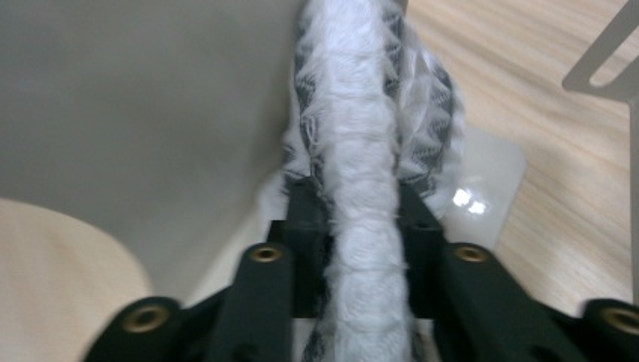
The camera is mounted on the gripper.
- the spot at x=403, y=258 depth: 7 cm
- the pale plate near x=486, y=180 camera depth: 13 cm
- lens-to-spot at x=332, y=160 distance: 8 cm
- closest between the cloth near x=362, y=113 and the spot at x=565, y=55: the cloth near x=362, y=113
